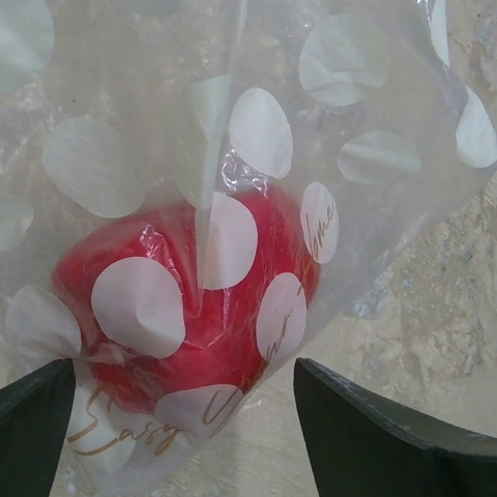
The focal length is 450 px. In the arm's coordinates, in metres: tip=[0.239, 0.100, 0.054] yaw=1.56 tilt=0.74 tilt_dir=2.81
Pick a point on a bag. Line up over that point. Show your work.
Bag: at (114, 155)
Spot straight below the gripper: (181, 364)
Offset right in the image ~ -0.015 m
Offset up in the image ~ 0.075 m
Image right, in the arm's axes = (cos(yaw), sin(yaw)) = (cos(1.56), sin(1.56)) = (0.011, 1.000)
Image up, in the arm's axes = (-sin(yaw), cos(yaw)) = (-1.000, 0.011)
Move = offset right * image right + offset up * image up = -0.015 * (0.011, 1.000) + 0.075 * (-1.000, 0.011) = (-0.075, -0.014) m
Goal = tip + move = (0.239, 0.100) + (-0.075, -0.014) = (0.164, 0.086) m
Length of the move = sqrt((-0.075)**2 + (-0.014)**2) = 0.076 m
Lined up already (within 0.02 m)? 0.076 >= 0.02, so no
